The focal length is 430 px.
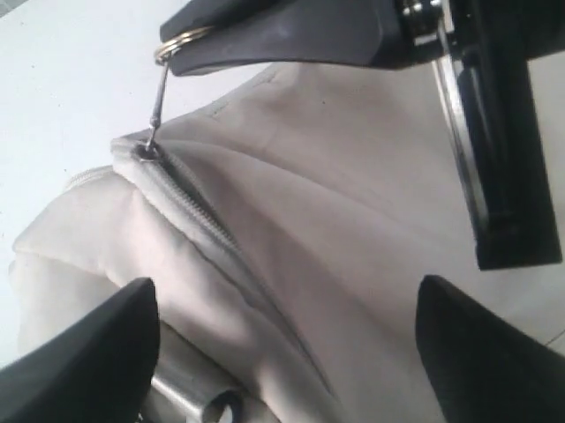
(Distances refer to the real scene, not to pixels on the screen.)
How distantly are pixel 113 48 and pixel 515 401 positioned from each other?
498mm

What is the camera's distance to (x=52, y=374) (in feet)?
0.24

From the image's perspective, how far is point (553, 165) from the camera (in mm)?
302

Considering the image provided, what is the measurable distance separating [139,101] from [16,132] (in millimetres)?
126

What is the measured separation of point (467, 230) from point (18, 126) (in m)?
0.42

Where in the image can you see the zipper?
(190, 206)

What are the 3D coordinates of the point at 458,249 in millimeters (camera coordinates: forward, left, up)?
(265, -107, -35)

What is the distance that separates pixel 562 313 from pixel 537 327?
0.02 metres

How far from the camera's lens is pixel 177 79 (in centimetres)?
44.3

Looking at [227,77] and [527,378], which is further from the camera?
[227,77]

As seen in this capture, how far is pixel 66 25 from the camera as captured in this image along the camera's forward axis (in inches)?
19.80

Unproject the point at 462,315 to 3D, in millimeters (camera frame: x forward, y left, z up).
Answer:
(93, -39, -26)

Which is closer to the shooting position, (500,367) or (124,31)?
(500,367)

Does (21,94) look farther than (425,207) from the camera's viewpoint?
Yes

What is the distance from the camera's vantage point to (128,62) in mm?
464

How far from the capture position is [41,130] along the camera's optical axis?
433 mm

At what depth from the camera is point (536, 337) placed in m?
0.23

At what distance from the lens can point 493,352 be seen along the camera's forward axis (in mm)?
81
